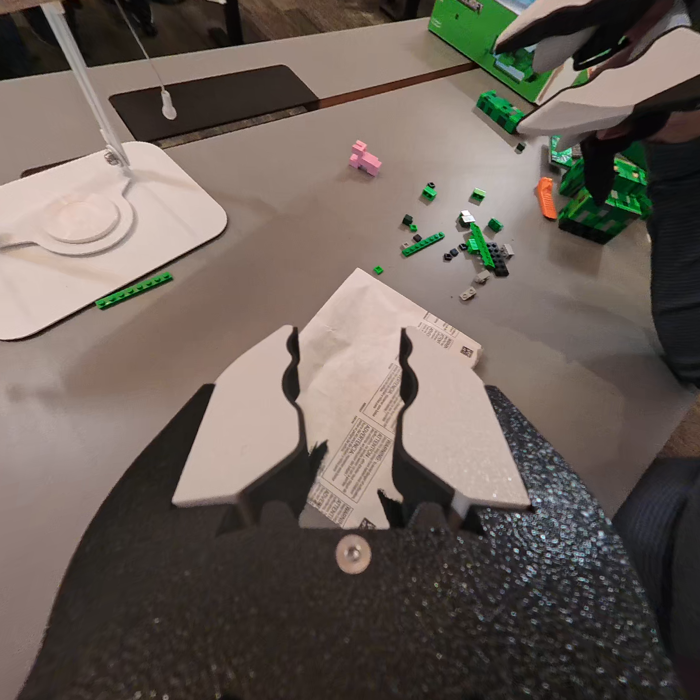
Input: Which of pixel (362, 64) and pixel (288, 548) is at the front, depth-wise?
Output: pixel (288, 548)
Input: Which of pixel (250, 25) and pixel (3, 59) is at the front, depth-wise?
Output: pixel (3, 59)
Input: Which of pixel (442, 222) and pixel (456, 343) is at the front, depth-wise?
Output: pixel (456, 343)
